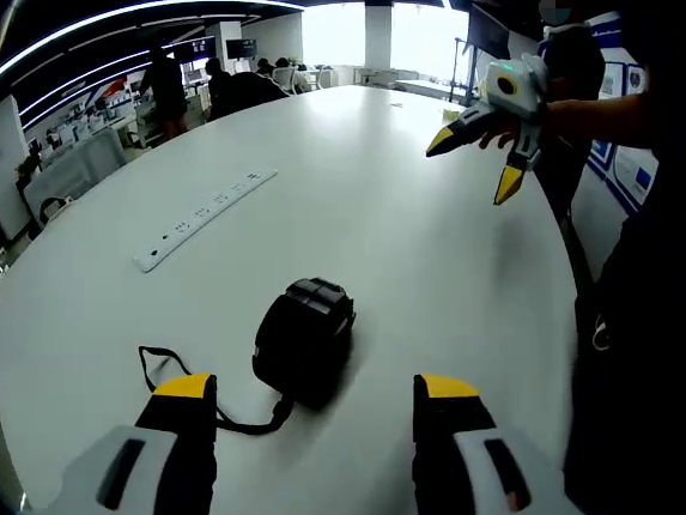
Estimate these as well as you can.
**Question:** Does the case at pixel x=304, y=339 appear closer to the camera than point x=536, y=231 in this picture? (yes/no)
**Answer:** yes

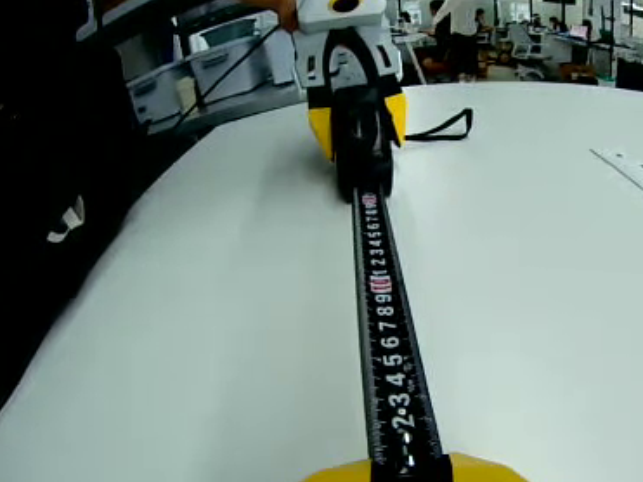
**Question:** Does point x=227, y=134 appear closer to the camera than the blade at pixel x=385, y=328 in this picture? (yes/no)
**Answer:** no

